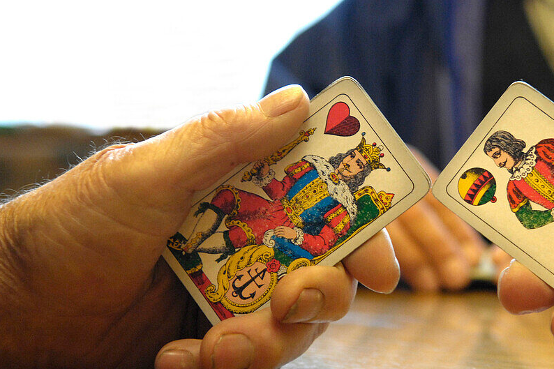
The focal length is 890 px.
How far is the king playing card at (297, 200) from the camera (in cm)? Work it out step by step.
Edges: (185, 287), (392, 128)
Physical span ≈ 9.2 cm
Apparent span = √((392 − 185)² + (287 − 128)²) = 261 px
Distance = focal length × physical span / apparent span = 890 × 9.2 / 261 = 31.4 cm
